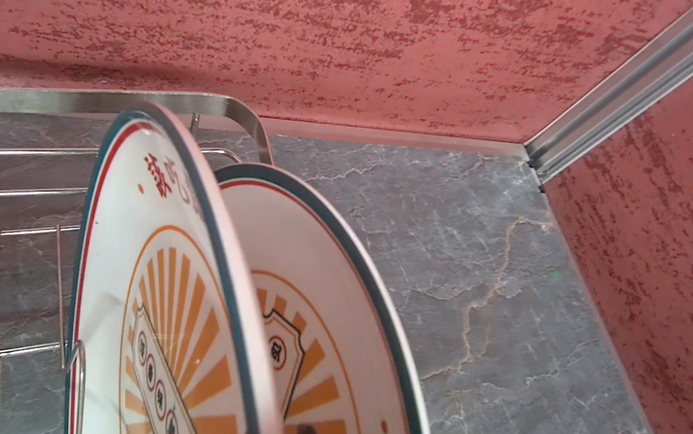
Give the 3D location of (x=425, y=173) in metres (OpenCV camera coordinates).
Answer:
(0.068, -0.038, 0.427)

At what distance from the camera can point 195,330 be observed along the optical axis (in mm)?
130

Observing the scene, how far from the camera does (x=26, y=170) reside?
0.868 ft

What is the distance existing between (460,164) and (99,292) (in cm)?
34.9

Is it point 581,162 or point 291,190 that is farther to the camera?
point 581,162

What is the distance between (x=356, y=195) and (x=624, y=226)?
28.9cm

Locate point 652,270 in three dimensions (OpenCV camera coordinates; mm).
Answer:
(278, 45, 478)

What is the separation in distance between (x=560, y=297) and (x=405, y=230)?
0.149 meters

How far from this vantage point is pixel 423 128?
18.74 inches

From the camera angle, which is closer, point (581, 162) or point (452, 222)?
point (452, 222)

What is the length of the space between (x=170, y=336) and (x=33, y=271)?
160 millimetres

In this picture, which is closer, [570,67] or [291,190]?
[291,190]

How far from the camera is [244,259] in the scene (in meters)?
0.079

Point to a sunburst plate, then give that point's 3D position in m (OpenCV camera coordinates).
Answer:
(165, 366), at (-0.061, 0.047, 0.148)

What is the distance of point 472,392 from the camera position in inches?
13.60

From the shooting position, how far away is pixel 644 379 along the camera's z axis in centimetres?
48.5

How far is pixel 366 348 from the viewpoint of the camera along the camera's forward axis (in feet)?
0.362

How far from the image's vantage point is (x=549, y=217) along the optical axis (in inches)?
18.57
